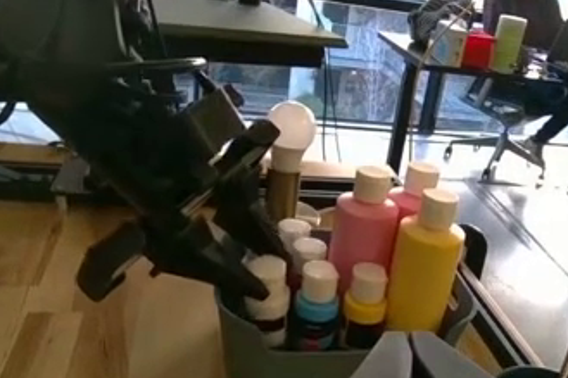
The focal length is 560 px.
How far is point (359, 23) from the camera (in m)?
3.419
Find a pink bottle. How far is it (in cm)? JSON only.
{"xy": [365, 214], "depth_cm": 42.6}
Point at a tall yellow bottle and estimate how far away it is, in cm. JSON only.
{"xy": [430, 237], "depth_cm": 40.7}
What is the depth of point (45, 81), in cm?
29.7
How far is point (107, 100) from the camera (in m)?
0.338
